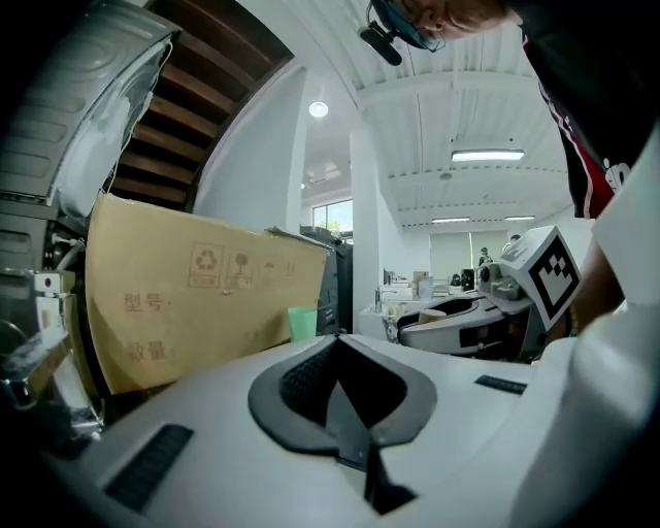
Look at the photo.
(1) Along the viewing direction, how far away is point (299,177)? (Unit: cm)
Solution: 75.1cm from the camera.
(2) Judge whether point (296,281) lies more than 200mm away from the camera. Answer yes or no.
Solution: Yes.
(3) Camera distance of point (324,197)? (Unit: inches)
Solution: Around 181.3in.
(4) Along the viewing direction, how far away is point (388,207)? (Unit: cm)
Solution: Depth: 379.1cm.
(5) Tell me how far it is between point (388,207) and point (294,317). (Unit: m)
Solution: The distance is about 4.092m.
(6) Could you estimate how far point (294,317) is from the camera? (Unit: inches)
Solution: Its depth is about 12.4in.
